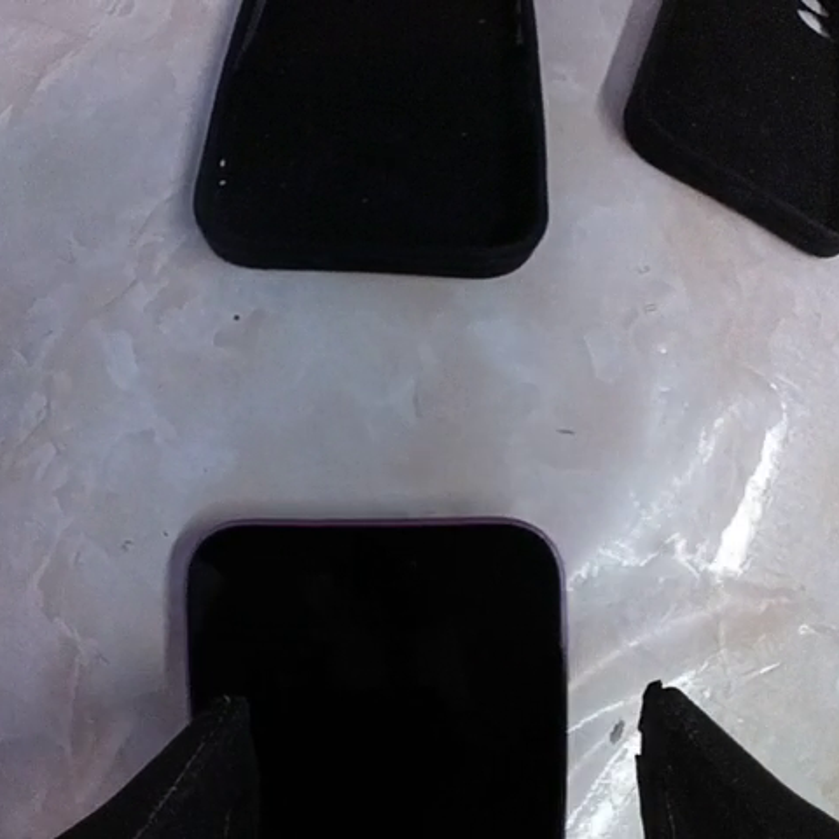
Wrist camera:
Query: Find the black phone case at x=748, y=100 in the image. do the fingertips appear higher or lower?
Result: lower
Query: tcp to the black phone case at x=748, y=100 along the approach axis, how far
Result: 5 inches
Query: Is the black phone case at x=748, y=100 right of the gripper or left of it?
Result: right
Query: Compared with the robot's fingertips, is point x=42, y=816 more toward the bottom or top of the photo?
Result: bottom
